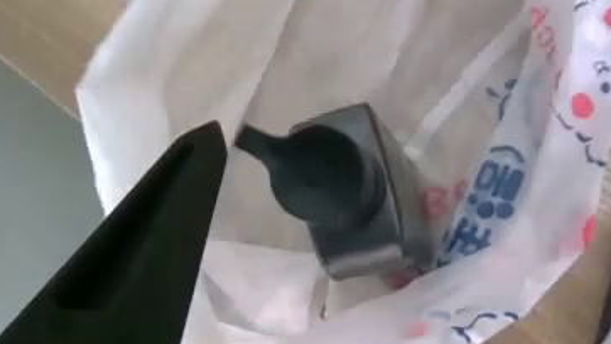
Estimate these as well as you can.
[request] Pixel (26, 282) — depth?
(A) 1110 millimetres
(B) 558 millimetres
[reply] A
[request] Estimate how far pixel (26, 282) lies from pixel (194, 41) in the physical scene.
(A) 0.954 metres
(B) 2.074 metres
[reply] A
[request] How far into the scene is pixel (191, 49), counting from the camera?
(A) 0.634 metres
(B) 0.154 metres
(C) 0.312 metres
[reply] C
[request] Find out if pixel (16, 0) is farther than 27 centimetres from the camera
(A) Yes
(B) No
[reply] A
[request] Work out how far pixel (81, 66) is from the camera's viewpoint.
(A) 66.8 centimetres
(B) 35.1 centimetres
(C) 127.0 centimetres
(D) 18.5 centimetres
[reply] B
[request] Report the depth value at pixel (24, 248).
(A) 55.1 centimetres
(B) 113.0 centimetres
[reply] B
